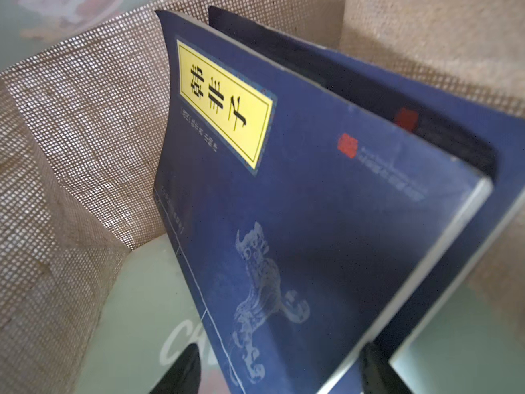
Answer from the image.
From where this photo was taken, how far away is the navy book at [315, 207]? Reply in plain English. The camera's distance to the navy book at [315, 207] comes out to 101 mm.
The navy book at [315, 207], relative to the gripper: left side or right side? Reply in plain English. Relative to my fingers, the navy book at [315, 207] is on my right.
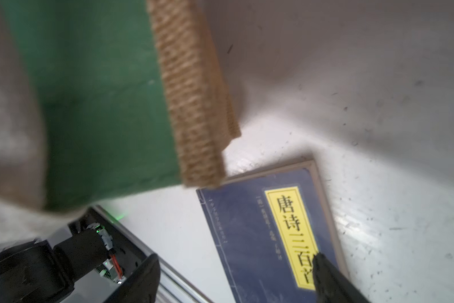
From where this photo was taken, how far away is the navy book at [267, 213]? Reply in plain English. The camera's distance to the navy book comes out to 176 mm.
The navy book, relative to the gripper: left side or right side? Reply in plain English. Relative to my fingers, the navy book is on my right.
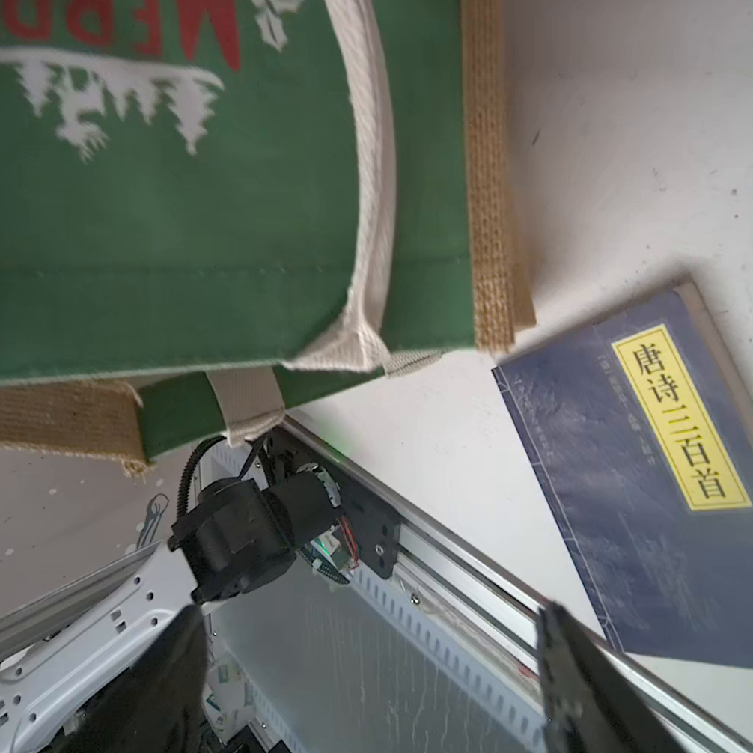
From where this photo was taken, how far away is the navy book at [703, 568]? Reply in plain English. The camera's distance to the navy book comes out to 271 mm.
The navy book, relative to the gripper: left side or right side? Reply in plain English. Relative to my fingers, the navy book is on my right.
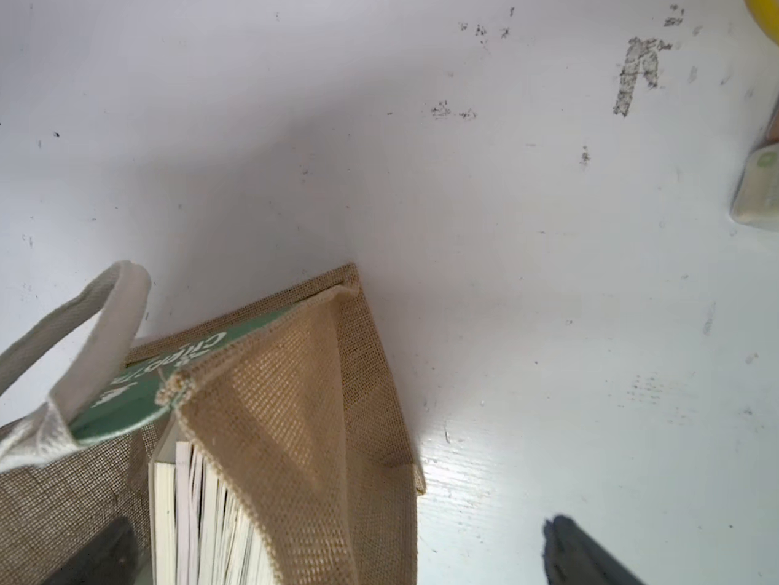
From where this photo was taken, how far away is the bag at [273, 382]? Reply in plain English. The camera's distance to the bag comes out to 152 mm.
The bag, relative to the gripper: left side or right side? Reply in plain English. Relative to my fingers, the bag is on my left.
